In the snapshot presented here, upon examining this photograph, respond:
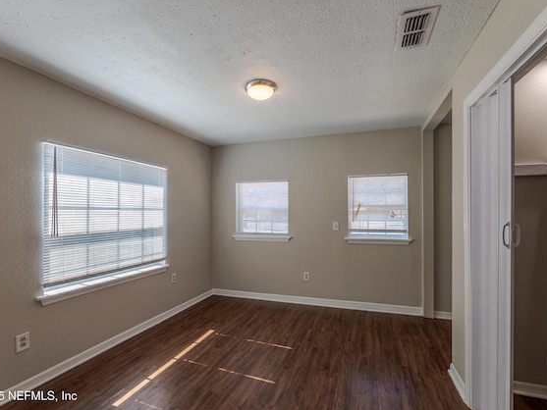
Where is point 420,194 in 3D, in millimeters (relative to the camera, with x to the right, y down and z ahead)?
(1938, -135, 3215)

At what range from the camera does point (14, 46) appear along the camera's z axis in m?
1.75

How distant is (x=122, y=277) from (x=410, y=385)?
284cm

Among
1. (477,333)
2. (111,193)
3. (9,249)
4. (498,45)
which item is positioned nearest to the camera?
(498,45)

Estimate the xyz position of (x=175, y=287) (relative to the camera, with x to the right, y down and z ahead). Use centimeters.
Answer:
(-131, 112, 344)

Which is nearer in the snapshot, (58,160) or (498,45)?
(498,45)

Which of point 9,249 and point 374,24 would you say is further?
point 9,249

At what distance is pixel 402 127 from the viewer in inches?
129

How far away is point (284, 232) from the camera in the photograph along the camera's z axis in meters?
3.86

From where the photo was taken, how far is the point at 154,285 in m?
3.11

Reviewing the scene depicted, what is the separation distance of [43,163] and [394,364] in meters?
3.42

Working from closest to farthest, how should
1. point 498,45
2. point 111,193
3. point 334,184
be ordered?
point 498,45 < point 111,193 < point 334,184

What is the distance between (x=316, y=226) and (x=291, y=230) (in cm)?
40

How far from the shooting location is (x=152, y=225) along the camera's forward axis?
3.18 meters

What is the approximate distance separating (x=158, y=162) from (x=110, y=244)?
1.12 metres

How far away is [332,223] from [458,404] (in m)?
2.24

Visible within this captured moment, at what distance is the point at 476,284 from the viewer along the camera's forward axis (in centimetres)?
160

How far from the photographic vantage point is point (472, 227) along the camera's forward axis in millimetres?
1619

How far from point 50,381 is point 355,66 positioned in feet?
11.3

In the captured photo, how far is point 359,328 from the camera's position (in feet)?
9.48

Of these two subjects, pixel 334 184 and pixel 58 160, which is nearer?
pixel 58 160

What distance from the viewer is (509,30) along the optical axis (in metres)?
1.20

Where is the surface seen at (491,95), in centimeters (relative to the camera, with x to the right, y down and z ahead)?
(132, -66, 147)
